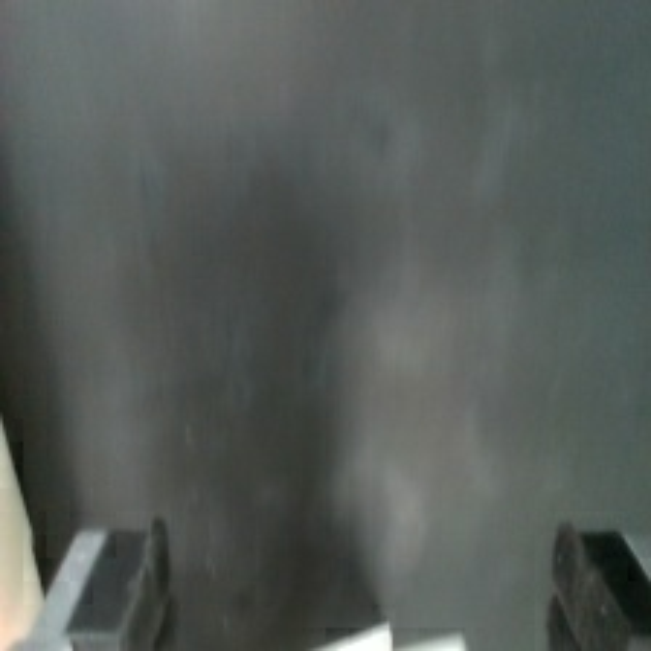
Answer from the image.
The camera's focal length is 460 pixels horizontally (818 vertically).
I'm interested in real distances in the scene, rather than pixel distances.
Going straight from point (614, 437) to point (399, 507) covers 9 cm.
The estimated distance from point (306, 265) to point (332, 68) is 3 cm.
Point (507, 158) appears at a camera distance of 15 cm.
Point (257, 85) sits 13 cm from the camera.
